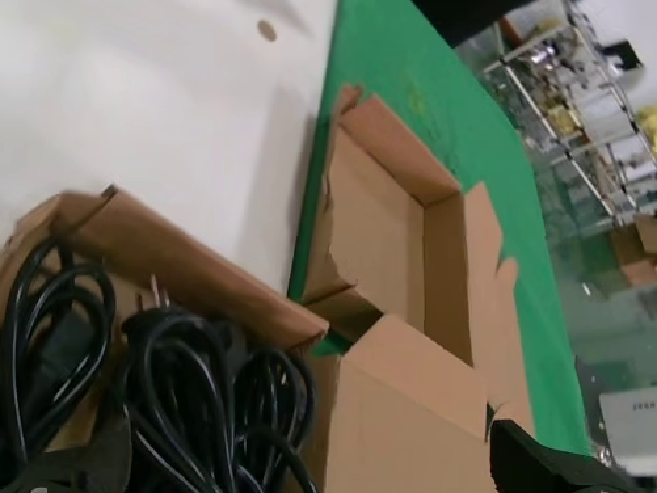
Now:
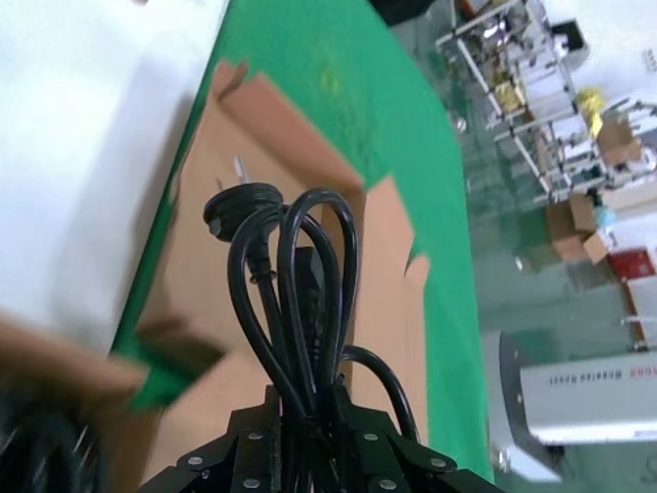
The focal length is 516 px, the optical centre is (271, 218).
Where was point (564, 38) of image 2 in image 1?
[617, 59]
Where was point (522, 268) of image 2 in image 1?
[590, 293]
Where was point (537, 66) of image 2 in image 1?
[590, 88]
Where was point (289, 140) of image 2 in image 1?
[396, 150]
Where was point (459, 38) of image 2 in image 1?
[507, 65]
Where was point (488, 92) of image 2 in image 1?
[541, 117]
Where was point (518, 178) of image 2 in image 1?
[578, 203]
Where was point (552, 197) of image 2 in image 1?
[616, 220]
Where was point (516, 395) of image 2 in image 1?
[597, 421]
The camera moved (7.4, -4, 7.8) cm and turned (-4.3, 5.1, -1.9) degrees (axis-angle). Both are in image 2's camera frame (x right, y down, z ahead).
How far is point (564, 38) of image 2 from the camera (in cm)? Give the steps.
In image 1: (617, 59)
Lens distortion: small
With the camera's turn undone = (617, 59) rotated by (4.3, -5.1, 1.9) degrees = (567, 36)
Parallax in x = 567 - 564 = 3 px, too small to triangulate
Depth ~ 407.8 cm
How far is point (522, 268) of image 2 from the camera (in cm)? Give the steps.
In image 1: (590, 293)
Lens distortion: small
With the camera's turn undone = (590, 293) rotated by (4.3, -5.1, 1.9) degrees = (525, 260)
Parallax in y = 260 - 268 = -8 px, too small to triangulate
Depth ~ 393.7 cm
